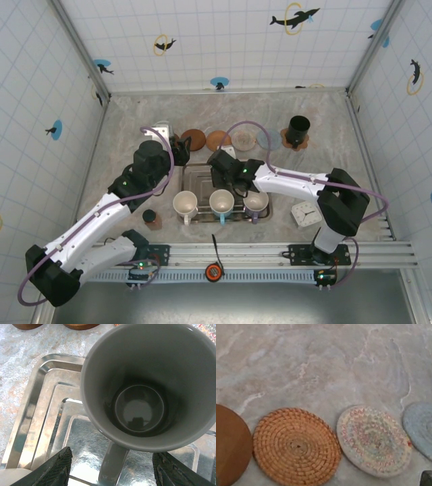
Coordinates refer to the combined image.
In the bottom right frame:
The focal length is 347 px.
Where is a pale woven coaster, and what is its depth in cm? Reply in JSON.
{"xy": [374, 440], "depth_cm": 44.8}
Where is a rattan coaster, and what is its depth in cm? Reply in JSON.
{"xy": [295, 447], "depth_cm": 40.7}
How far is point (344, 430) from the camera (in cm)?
44.1
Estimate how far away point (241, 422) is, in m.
0.40
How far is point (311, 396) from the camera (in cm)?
47.6
